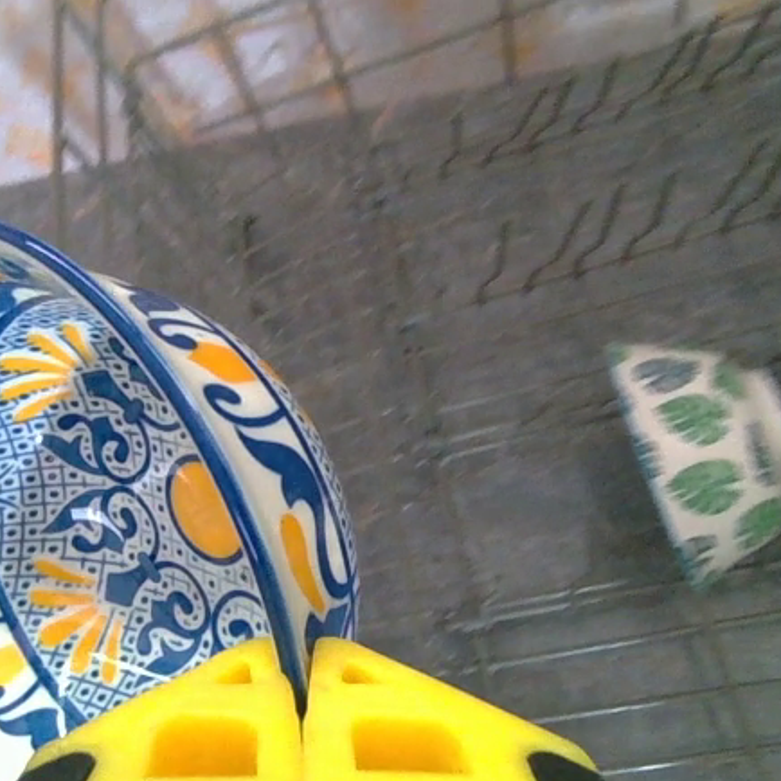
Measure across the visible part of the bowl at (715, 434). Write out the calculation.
True size ≈ 8.7 cm
Edge pixels: (679, 350), (758, 547)
Size in pixels = √((758 − 679)² + (547 − 350)²) = 212 px
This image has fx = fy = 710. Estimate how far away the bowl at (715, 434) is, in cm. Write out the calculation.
Depth = focal length × true size / size in pixels = 710 × 8.7 / 212 = 29.1 cm
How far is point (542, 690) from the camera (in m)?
0.379
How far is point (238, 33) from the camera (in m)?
0.522
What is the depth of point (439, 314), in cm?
48.3
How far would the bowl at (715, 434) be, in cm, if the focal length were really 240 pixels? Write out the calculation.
Depth = focal length × true size / size in pixels = 240 × 8.7 / 212 = 9.8 cm
